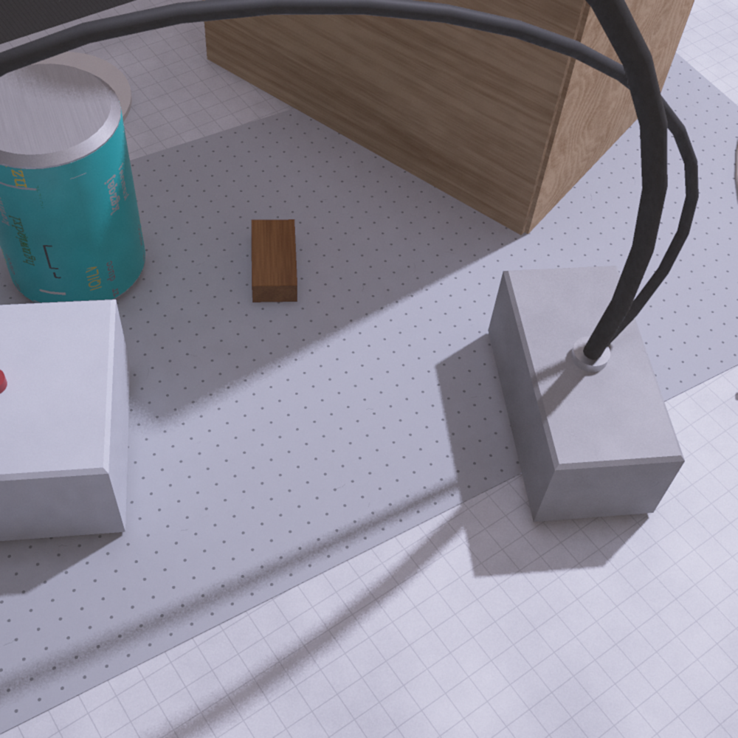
1. At what distance from the camera does the block @ <274, 260> appear, in m? A rough figure will do.
From the viewpoint of this photo, the block @ <274, 260> is 0.55 meters away.
2. What's the depth of the can @ <66, 187> in this frame, in m? A rough figure will do.
In this image, the depth of the can @ <66, 187> is roughly 0.47 meters.
3. How far into the scene is pixel <373, 22>, counting from the camera, in m? A rough figure will do.
Pixel <373, 22> sits 0.56 meters from the camera.
4. Is distance camera to pixel <576, 414> smaller than 0.7 meters?
Yep
5. Find the distance between pixel <601, 114> and the block @ <274, 260>. (in m) A rough figure will do.
The vector from pixel <601, 114> to the block @ <274, 260> has a length of 0.21 meters.
6. Pick the farther one: pixel <4, 60> or pixel <601, 114>.
Given pixel <4, 60> and pixel <601, 114>, the farther one from the lens is pixel <601, 114>.
7. Calculate the distance from pixel <576, 414> to the can @ <66, 187>. (in m) A rough figure will do.
The Euclidean distance from pixel <576, 414> to the can @ <66, 187> measures 0.26 meters.
8. Measure pixel <120, 499> to pixel <555, 1>, straight line. (in m) A rough figure will do.
Pixel <120, 499> and pixel <555, 1> sit about 0.31 meters from each other.
